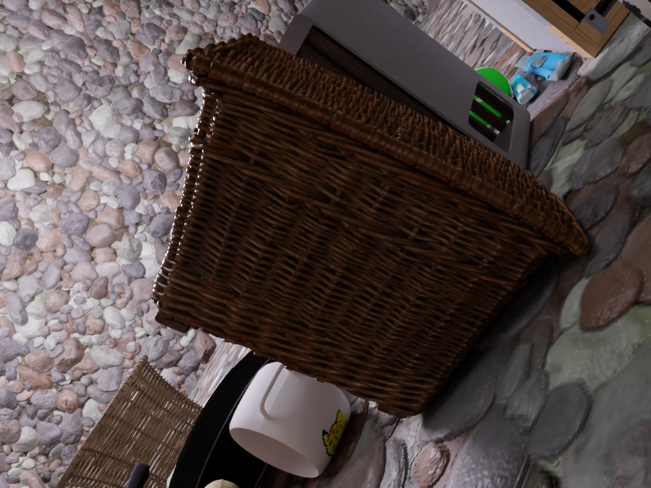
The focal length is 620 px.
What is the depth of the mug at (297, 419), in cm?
54.4
